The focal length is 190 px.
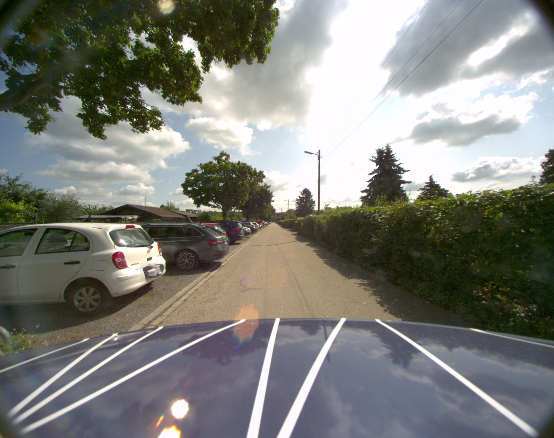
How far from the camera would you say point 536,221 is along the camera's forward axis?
2.23 metres

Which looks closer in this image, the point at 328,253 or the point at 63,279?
the point at 63,279

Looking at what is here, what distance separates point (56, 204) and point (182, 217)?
9.90 meters

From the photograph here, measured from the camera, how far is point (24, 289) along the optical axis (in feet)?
9.86

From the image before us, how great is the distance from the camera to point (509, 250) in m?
2.46

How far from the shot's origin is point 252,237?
18.4 meters

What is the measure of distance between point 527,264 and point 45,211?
2136 cm

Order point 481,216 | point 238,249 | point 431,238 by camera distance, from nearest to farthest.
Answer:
1. point 481,216
2. point 431,238
3. point 238,249

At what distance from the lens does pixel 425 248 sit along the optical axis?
3888 mm

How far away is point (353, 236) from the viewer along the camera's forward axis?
6.86 meters

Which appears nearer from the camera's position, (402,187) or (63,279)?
(63,279)

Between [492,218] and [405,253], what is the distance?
183 cm

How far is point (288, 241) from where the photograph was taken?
14791mm

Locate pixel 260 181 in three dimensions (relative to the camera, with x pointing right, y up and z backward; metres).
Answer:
(-1.47, 3.33, -16.29)

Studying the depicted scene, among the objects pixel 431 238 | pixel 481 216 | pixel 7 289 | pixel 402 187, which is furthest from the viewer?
pixel 402 187

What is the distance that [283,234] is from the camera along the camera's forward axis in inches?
859

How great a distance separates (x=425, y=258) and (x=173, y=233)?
6516mm

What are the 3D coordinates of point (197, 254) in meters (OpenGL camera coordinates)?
(-2.43, -1.00, -5.85)

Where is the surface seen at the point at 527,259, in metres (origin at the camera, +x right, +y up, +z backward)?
(2.91, -0.45, -2.27)

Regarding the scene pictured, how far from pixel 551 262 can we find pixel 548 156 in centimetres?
4586

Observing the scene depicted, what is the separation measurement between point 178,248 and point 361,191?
93.7ft

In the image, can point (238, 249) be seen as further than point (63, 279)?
Yes

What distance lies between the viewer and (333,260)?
26.0 ft
